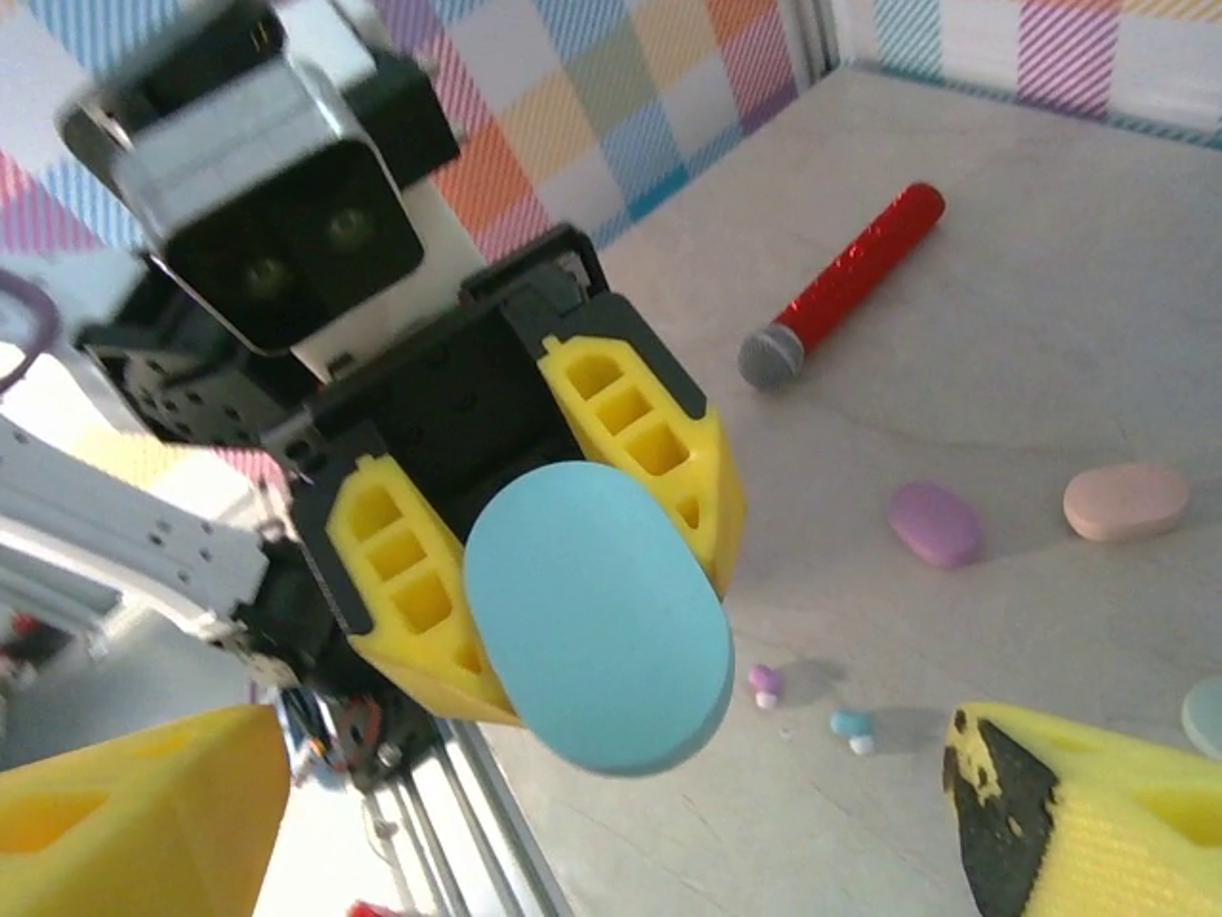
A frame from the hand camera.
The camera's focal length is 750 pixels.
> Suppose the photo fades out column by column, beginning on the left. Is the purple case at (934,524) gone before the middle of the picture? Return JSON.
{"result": "no"}
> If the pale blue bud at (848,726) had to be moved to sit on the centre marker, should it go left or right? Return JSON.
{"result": "left"}
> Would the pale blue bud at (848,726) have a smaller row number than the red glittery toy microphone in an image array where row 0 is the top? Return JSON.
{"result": "no"}
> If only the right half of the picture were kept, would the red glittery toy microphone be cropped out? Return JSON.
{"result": "no"}
